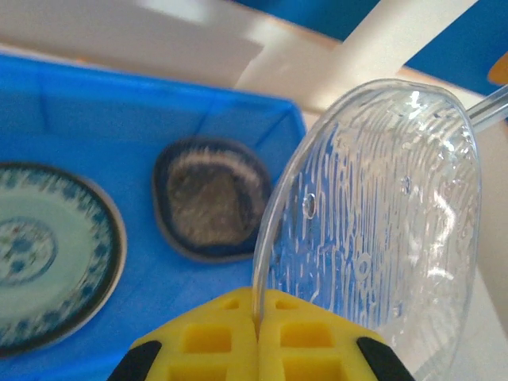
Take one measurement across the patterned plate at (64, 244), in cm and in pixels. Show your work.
Actual size ≈ 13.6 cm
Edge pixels: (63, 171), (63, 336)
Size in pixels = 336 - 171 = 165 px
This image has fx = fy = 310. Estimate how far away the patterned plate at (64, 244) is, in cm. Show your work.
Depth = focal length × actual size / size in pixels = 310 × 13.6 / 165 = 25.6 cm
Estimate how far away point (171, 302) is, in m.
0.303
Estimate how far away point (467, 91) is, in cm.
57.8
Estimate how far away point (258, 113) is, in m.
0.351
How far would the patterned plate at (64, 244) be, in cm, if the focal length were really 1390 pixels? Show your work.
Depth = focal length × actual size / size in pixels = 1390 × 13.6 / 165 = 114.6 cm
